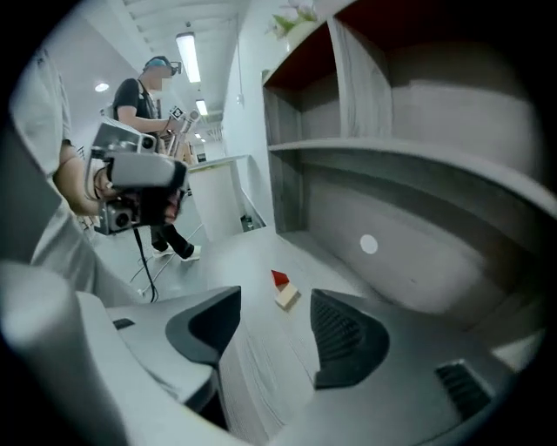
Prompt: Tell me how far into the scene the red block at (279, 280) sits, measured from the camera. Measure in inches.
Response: 13.3 in

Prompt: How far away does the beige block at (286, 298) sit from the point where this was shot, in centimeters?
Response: 28.6 cm

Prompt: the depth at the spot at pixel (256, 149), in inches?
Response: 37.7 in

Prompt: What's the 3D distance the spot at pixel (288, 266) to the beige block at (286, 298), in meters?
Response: 0.117 m

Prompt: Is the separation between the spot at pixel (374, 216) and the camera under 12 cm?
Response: no

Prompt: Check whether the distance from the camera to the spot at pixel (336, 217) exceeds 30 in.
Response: no

